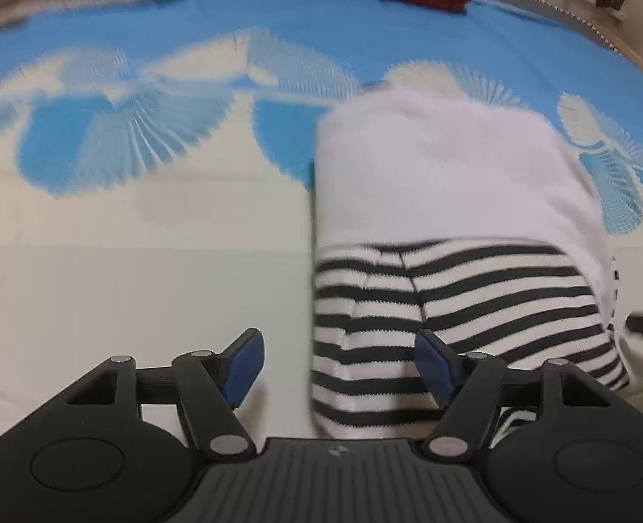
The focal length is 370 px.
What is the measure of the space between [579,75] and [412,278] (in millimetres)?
783

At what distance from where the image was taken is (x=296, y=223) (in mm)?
301

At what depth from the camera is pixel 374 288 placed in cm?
19.6

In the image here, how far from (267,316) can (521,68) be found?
24.94 inches

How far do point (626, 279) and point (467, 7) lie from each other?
753mm

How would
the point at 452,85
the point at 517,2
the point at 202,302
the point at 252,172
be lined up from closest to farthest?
the point at 202,302 < the point at 252,172 < the point at 452,85 < the point at 517,2

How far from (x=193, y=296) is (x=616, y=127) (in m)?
0.745

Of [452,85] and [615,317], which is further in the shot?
[452,85]

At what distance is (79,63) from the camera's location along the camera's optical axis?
402mm

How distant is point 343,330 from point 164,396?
4.50 inches

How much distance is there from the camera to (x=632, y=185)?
41.1 cm

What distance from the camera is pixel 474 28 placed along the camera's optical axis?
0.620 m

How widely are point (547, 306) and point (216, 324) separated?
0.712 ft

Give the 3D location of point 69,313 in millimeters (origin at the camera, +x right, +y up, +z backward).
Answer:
(-189, -41, -231)

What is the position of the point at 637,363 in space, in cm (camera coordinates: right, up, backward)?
(30.3, -10.4, -25.3)

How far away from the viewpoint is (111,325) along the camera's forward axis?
0.233 metres

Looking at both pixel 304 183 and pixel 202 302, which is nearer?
pixel 202 302

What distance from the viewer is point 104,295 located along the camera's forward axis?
0.243 meters

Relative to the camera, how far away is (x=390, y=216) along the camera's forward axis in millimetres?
213

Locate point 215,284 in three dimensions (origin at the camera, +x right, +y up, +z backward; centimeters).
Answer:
(-7.7, -1.7, -26.2)

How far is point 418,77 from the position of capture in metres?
0.461

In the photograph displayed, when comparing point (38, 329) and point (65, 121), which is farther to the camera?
point (65, 121)

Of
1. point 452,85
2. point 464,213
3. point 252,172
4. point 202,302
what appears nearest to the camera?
point 464,213
